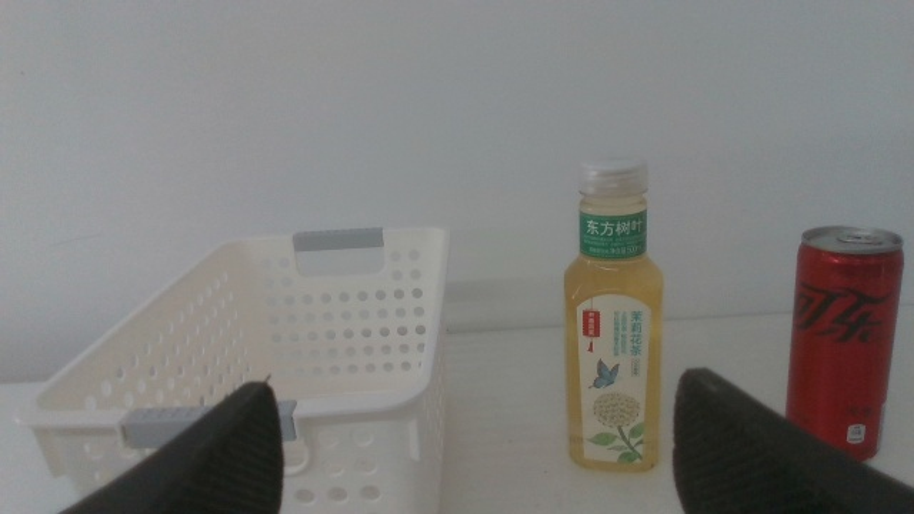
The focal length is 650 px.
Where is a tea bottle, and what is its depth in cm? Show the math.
Pixel: (611, 343)
Edges: (566, 316), (661, 316)
Size in the image = 661 - 566 = 95 px
Physical size ≈ 5.6 cm
Distance from the camera = focal length × physical size / size in the image = 650 × 5.6 / 95 = 38.3 cm
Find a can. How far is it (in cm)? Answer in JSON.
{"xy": [846, 336], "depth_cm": 37.5}
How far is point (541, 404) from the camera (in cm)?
52.2
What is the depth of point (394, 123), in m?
0.585
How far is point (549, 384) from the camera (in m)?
0.550
